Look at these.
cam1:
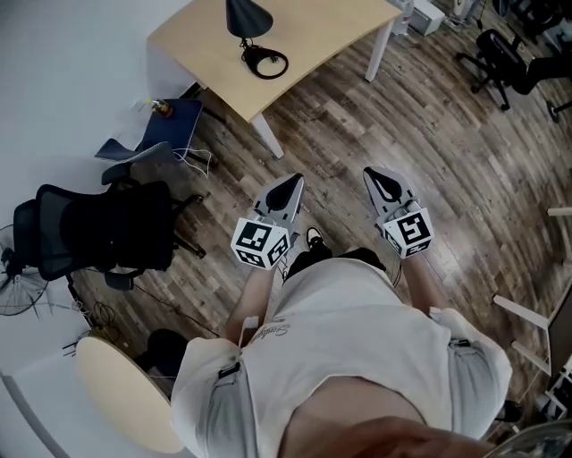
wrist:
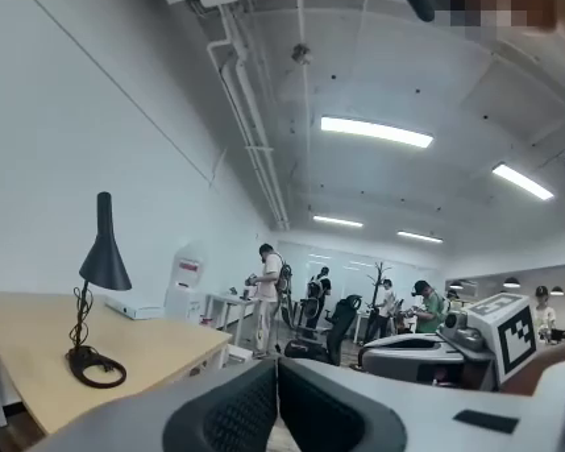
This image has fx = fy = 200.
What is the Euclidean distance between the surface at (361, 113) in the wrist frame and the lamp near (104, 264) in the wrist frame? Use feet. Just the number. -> 11.1
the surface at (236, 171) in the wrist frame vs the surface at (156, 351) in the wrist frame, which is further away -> surface at (236, 171) in the wrist frame
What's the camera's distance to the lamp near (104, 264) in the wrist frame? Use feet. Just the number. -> 1.2
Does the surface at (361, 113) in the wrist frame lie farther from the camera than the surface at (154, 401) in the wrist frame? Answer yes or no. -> yes
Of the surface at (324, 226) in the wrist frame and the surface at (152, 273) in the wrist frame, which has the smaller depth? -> surface at (152, 273) in the wrist frame
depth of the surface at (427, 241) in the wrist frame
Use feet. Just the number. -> 16.9
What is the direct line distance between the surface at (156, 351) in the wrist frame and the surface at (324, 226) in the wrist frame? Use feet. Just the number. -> 17.4
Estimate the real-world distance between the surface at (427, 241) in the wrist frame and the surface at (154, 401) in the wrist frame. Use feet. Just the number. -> 21.9
